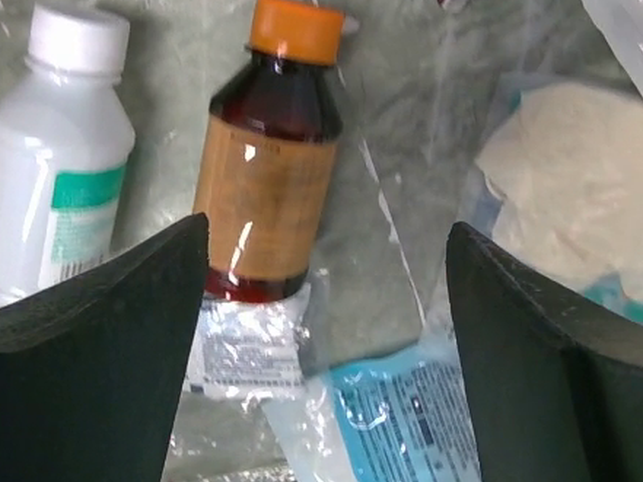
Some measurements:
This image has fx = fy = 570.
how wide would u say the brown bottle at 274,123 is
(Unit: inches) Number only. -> 1.6
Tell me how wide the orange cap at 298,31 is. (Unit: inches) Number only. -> 0.7
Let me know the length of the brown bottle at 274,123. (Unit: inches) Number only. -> 3.8
